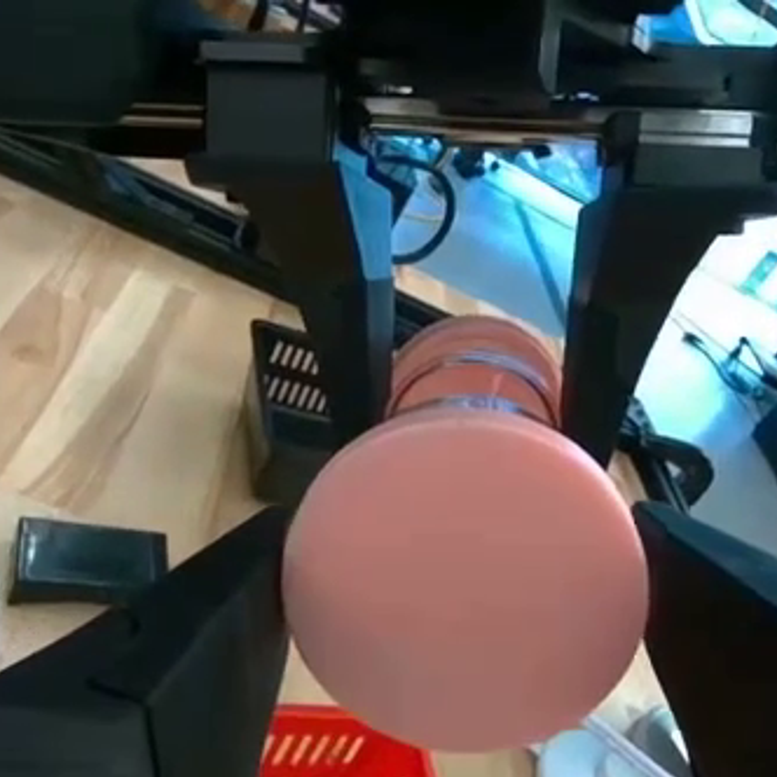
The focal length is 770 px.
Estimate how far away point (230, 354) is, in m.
0.509
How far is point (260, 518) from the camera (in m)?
0.100
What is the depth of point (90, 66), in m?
0.125
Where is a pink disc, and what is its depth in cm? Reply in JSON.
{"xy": [469, 574], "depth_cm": 9.1}
